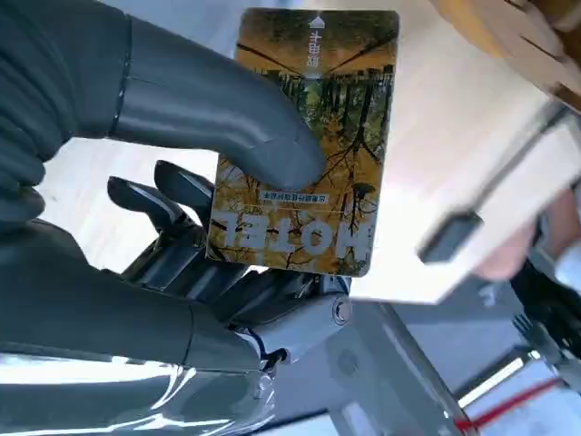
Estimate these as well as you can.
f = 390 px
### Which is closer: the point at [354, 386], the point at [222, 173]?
The point at [222, 173]

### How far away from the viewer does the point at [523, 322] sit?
1768 millimeters

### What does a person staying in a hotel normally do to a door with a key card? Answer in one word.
Unlock

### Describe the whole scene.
A dark robotic hand with jointed fingers grips a card with an autumn forest picture and upside-down lettering. Behind it is a pale surface, with blurry objects and what looks like part of a person off to the right. The background is out of focus, and the view is tilted.

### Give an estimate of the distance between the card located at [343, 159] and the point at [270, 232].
32 millimeters

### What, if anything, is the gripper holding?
It is holding a hotel key card with a picture of trees on it.

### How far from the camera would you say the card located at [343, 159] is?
116 millimeters

